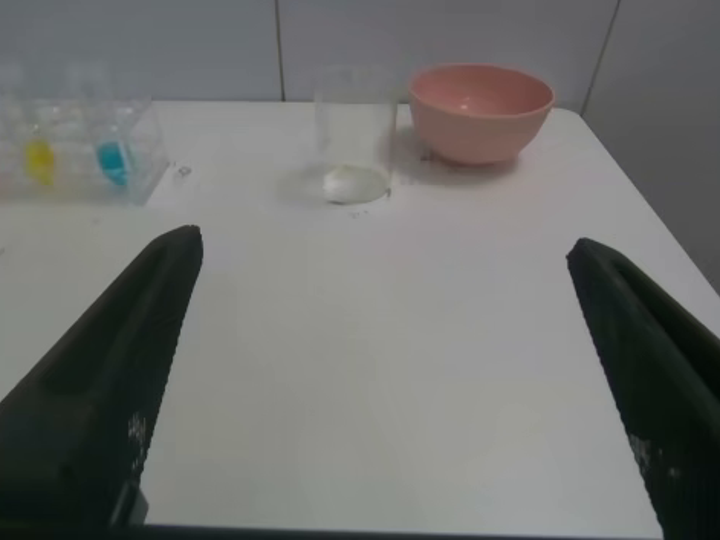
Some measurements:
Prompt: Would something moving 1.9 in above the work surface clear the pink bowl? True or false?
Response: false

